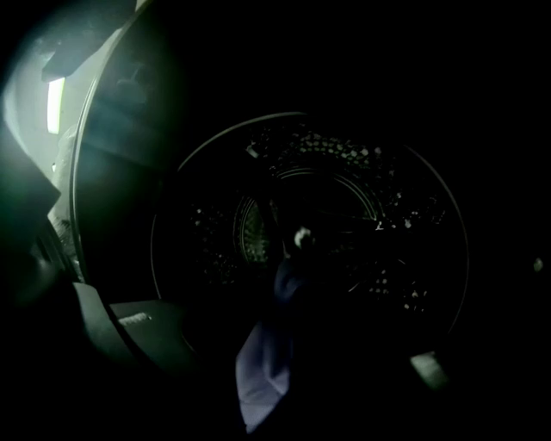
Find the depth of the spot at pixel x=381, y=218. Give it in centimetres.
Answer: 33.2 cm
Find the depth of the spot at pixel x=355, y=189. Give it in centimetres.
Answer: 36.2 cm
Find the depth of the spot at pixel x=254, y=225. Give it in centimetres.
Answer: 47.0 cm
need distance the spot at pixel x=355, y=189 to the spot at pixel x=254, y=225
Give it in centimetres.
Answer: 36.1 cm
